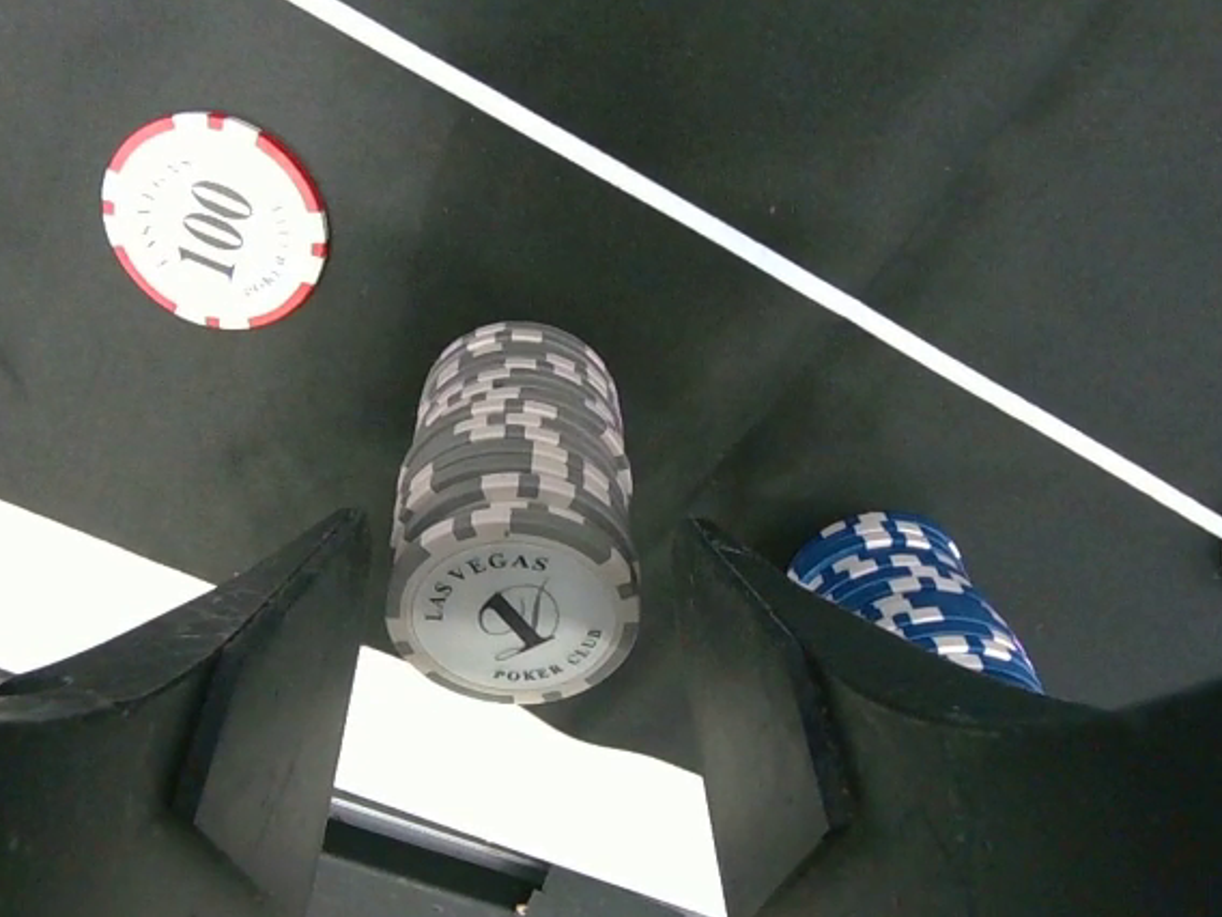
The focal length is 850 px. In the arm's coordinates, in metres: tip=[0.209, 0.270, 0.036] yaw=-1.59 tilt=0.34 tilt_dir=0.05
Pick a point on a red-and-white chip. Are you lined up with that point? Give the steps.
Red-and-white chip: pixel (214, 218)
Where the gripper would land: (521, 532)
Error right in the image ≈ -0.056 m
Error up in the image ≈ 0.047 m
Image right, in the arm's axes = (cos(yaw), sin(yaw)) = (cos(-1.59), sin(-1.59)) = (-0.019, -1.000)
Image up, in the arm's axes = (-sin(yaw), cos(yaw)) = (1.000, -0.019)
Move = error right × image right + error up × image up = -0.056 × (-0.019, -1.000) + 0.047 × (1.000, -0.019) = (0.048, 0.055) m
Target = tip + move = (0.209, 0.270) + (0.048, 0.055) = (0.257, 0.325) m
Length of the move = √(0.048² + 0.055²) = 0.073 m
Lined up (within 0.02 m)? 0.073 ≥ 0.02, so no
